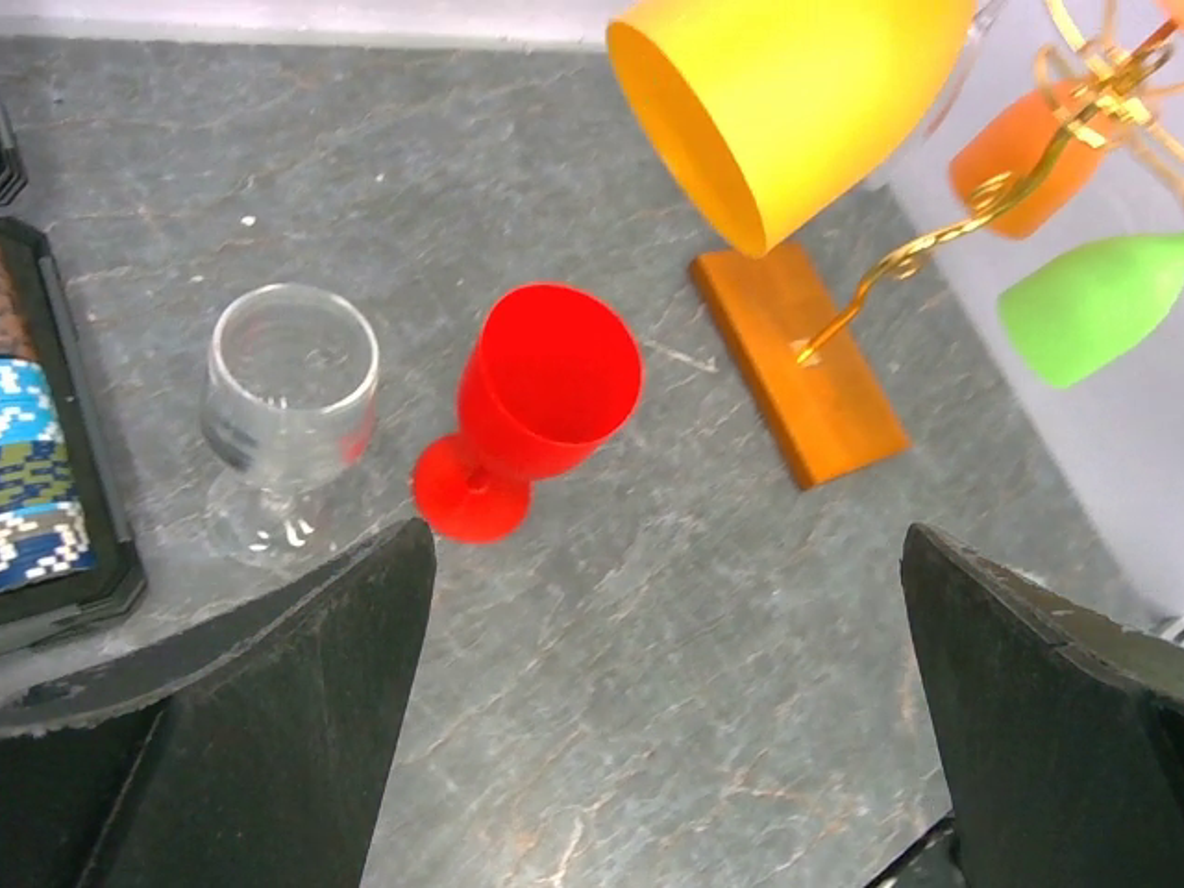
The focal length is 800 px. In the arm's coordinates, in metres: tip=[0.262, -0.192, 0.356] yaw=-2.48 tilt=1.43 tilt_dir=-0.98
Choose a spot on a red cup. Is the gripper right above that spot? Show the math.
Red cup: pixel (550, 380)
Spot straight below the gripper: (378, 782)
Error right in the picture ~ 0.036 m
Error up in the picture ~ 0.188 m
Picture right, in the arm's axes = (cos(yaw), sin(yaw)) = (cos(-2.48), sin(-2.48)) = (-0.789, -0.614)
Picture up, in the arm's axes = (-sin(yaw), cos(yaw)) = (0.614, -0.789)
Move = error right * picture right + error up * picture up = 0.036 * (-0.789, -0.614) + 0.188 * (0.614, -0.789) = (0.087, -0.170) m
Target = tip + move = (0.262, -0.192) + (0.087, -0.170) = (0.349, -0.362) m
Distance to move = sqrt(0.087**2 + (-0.170)**2) = 0.191 m
Lined up (within 0.02 m)? 0.191 >= 0.02, so no
